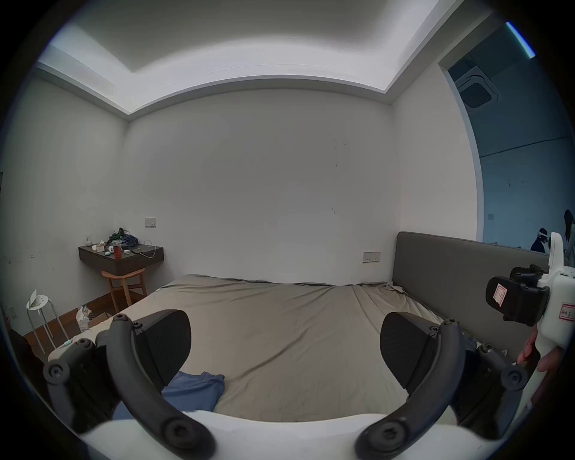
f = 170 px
Relative to the camera, point [332, 174] sits at a depth of 1.36 m.
Point [185, 146] is at a depth of 1.34 m.
Point [396, 122] appears at a camera distance of 1.30 m.
Along the camera's viewing axis, point [246, 142] is 1.34 m out.
The actual distance between point [332, 174] and point [185, 146] is close to 1.41 m.
